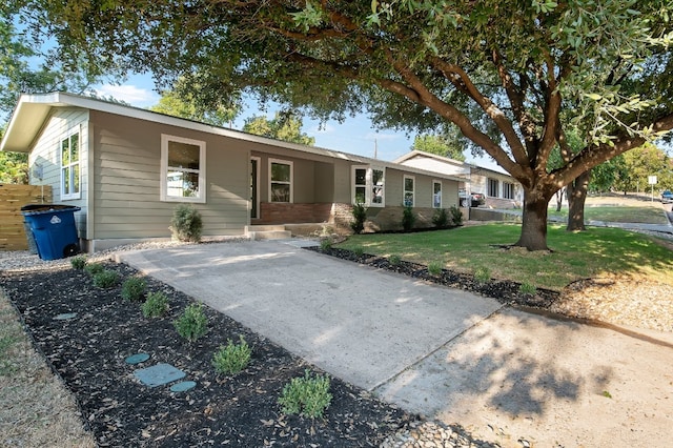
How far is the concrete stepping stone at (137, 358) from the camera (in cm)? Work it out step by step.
Edges: (125, 361), (149, 355)
Actual size ≈ 21.8 cm
Apparent size = √((149 - 125)² + (361 - 355)²) = 25 px
Focal length ≈ 360 px
Depth = focal length · actual size / apparent size = 360 · 21.8 / 25 = 313.9 cm
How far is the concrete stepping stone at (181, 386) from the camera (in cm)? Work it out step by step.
Edges: (169, 389), (196, 384)
Actual size ≈ 20.2 cm
Apparent size = √((196 - 169)² + (389 - 384)²) = 27 px
Depth = focal length · actual size / apparent size = 360 · 20.2 / 27 = 269.3 cm
